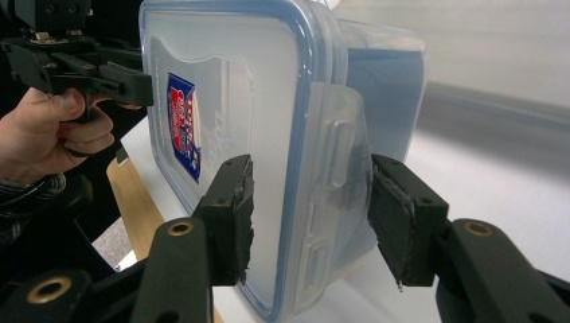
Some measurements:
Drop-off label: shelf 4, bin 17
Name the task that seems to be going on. Handling a lidded plastic box with two grippers.
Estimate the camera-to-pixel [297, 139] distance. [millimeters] 84
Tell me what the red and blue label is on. The label is on the lid of the clear plastic box.
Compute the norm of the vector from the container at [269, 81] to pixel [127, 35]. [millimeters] 1077
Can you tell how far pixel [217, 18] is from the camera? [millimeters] 122
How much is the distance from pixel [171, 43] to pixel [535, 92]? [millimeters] 246
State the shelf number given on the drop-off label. The drop-off label gives shelf 4.
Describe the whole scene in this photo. A clear plastic box with a blue-edged lid and a red and blue label is tipped on its side on a white surface, with black gripper jaws at either side of its near edge. At the left, a person's hand holds another black gripper device against the box. The background is a plain pale wall or panel, with a dark area at the left.
